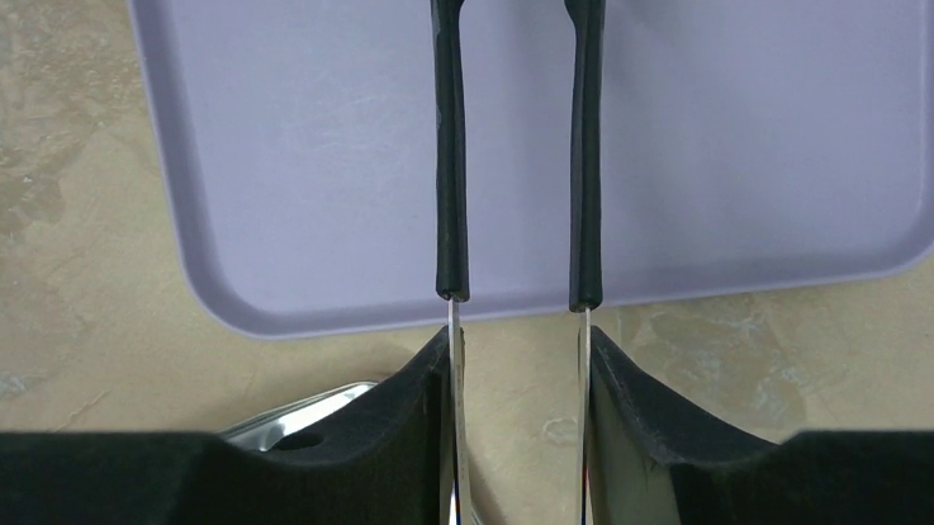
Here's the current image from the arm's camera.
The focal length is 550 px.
[INFO] the lilac tray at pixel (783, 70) lateral displacement from the gripper axis (centimetres): 10.3 to the right
[INFO] TCP to the lilac tray along tool axis (centimetres): 11.7
